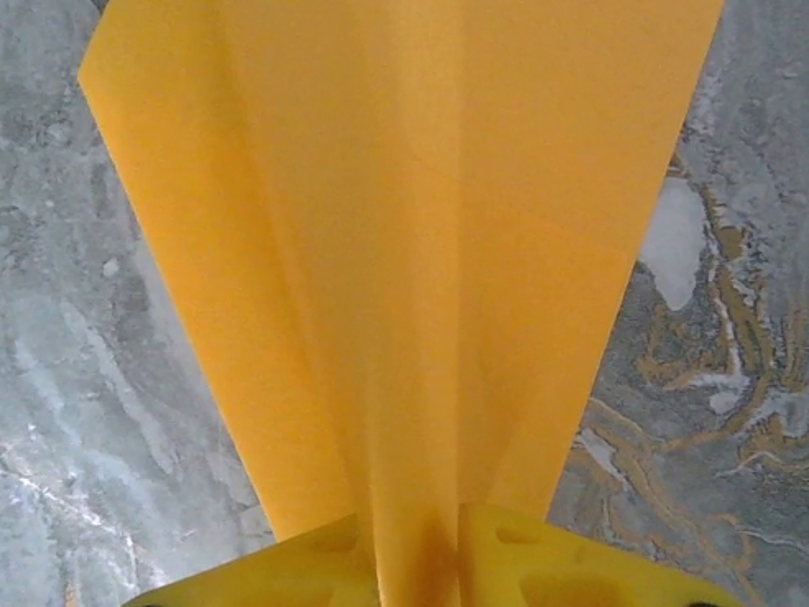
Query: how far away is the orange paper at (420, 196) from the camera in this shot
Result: 104 mm
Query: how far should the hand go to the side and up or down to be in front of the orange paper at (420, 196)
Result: 1 mm left, 42 mm up
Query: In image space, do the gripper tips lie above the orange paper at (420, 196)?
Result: no
